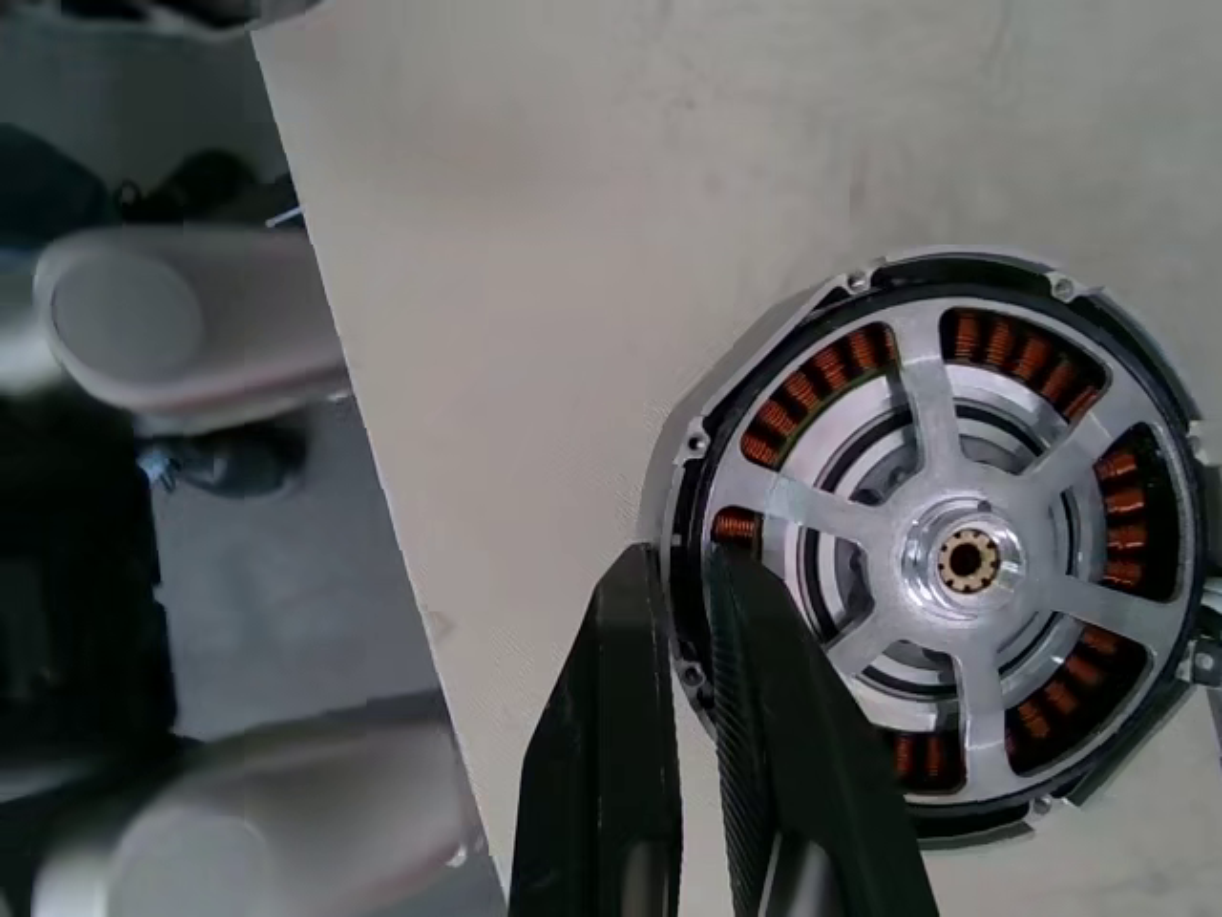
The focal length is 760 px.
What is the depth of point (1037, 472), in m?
0.092
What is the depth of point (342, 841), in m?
0.315
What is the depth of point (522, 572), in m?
0.160
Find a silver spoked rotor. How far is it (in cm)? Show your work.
Position in the image: (965, 574)
Endpoints: (814, 341), (1130, 712)
Span in the image = √((1130 - 814)² + (712 - 341)²) = 487 px
Actual span ≈ 6.0 cm
Distance = focal length × actual span / span in the image = 760 × 6.0 / 487 = 9.4 cm
